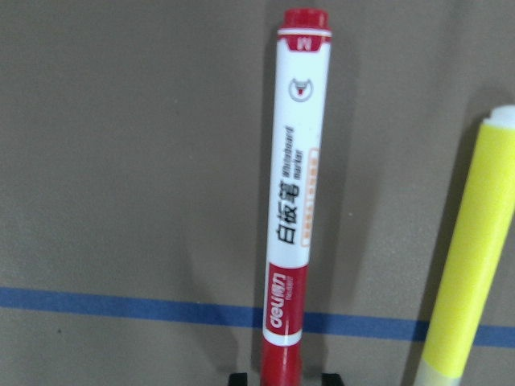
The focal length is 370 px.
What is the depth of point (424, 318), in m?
0.15
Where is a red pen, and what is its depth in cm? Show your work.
Position in the image: (294, 201)
Opposite edges: (270, 195), (315, 198)
Apparent span = √((315 - 270)² + (198 - 195)²) = 45 px
Actual span ≈ 1.5 cm
Distance from the camera = focal length · actual span / apparent span = 370 · 1.5 / 45 = 12.3 cm
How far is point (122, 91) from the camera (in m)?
0.12
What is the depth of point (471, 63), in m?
0.12
